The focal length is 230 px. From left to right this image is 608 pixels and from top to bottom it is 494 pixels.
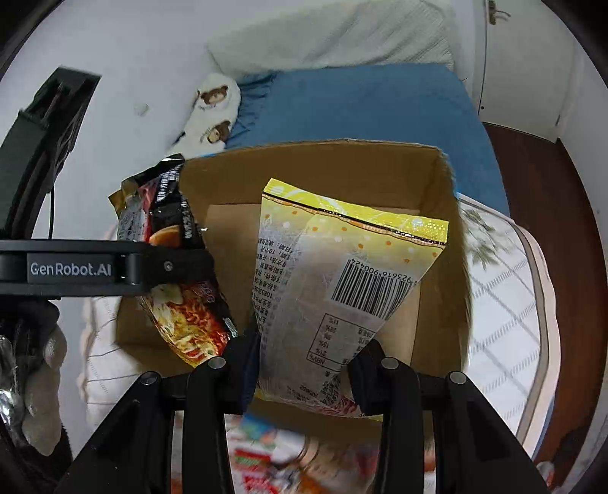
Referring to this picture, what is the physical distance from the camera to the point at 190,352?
5.32 inches

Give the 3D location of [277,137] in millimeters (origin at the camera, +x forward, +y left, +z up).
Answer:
(897, 105, 509)

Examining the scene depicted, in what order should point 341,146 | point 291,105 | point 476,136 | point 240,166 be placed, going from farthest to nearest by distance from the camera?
point 291,105 > point 476,136 > point 240,166 > point 341,146

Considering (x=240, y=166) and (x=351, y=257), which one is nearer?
(x=351, y=257)

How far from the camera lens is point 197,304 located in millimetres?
137

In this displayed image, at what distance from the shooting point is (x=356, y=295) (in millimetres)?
90

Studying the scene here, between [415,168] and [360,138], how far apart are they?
25.74 inches

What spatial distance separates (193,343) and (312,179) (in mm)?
204

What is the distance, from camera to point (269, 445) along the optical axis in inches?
8.77

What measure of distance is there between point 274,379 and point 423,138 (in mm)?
865

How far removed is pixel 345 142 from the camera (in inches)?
7.98

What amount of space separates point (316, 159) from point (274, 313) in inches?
7.07

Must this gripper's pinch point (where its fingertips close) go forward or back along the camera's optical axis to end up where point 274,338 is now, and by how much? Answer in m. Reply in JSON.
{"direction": "back", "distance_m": 0.025}

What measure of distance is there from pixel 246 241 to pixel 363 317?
0.750ft

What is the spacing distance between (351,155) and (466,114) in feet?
2.96

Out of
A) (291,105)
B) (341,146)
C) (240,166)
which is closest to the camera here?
(341,146)

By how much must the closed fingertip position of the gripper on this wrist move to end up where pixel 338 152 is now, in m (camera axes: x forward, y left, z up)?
(0.084, -0.035, 0.140)

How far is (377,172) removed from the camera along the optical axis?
0.733 ft

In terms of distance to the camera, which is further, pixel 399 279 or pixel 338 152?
pixel 338 152

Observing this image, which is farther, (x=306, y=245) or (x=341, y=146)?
(x=341, y=146)

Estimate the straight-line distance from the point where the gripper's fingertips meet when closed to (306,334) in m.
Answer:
0.03

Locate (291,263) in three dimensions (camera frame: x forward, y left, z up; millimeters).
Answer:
(99, 5, -3)

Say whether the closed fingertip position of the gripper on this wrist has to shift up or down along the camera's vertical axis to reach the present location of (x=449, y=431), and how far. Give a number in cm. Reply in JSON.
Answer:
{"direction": "down", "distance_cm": 1.7}

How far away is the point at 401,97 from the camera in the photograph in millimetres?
778

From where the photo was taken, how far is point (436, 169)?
191 millimetres

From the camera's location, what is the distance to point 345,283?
0.09 m

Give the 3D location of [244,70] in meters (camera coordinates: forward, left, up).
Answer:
(1.150, 0.383, 1.241)
